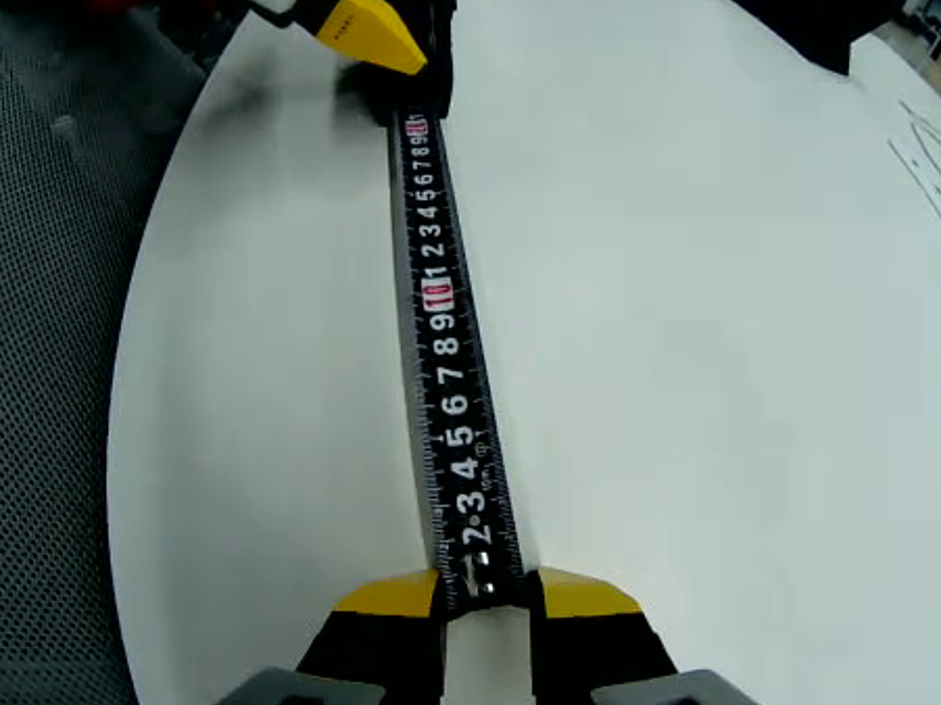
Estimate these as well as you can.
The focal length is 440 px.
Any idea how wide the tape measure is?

approx. 24 millimeters

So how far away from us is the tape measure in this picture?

approx. 127 millimeters

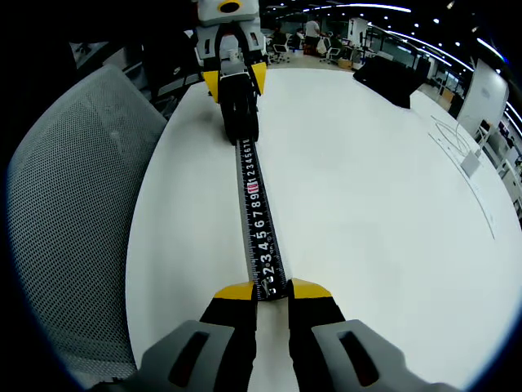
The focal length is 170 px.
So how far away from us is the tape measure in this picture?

approx. 131 millimeters

